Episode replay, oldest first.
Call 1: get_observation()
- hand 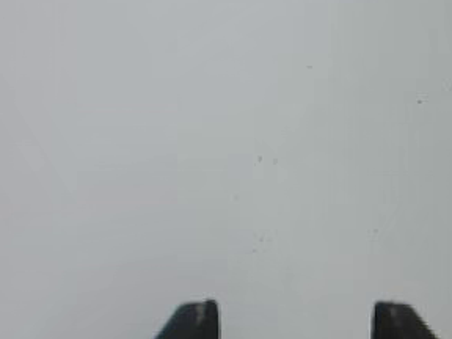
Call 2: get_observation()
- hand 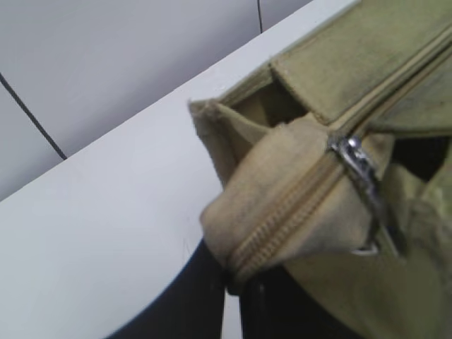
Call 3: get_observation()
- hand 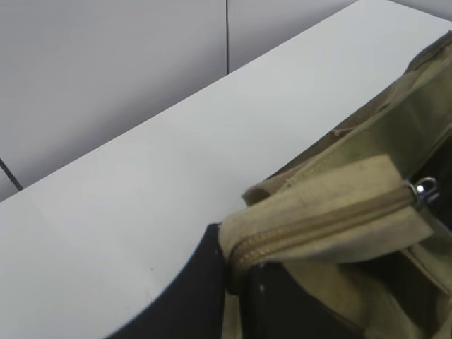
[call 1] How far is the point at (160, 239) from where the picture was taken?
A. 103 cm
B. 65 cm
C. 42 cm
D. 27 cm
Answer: C
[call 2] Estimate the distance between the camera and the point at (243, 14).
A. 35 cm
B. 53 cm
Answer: B
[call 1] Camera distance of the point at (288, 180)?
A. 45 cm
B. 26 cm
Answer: A
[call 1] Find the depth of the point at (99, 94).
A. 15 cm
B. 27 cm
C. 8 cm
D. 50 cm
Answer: D
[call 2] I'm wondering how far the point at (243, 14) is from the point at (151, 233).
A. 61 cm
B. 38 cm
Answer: B
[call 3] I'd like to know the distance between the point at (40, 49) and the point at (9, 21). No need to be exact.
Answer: 4 cm
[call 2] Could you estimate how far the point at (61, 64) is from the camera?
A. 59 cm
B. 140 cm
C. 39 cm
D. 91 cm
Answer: C
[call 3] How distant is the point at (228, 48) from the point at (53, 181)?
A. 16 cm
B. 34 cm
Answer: B
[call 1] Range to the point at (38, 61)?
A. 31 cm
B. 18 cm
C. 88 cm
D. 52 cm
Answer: D
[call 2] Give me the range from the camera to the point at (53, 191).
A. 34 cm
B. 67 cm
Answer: A
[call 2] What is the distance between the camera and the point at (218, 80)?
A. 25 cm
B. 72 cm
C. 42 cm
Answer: C
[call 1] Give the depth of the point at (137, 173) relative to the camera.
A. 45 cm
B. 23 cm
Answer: A
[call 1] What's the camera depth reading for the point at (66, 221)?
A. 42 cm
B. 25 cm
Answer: A
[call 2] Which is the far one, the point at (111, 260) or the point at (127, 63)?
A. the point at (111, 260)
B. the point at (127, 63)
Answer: B
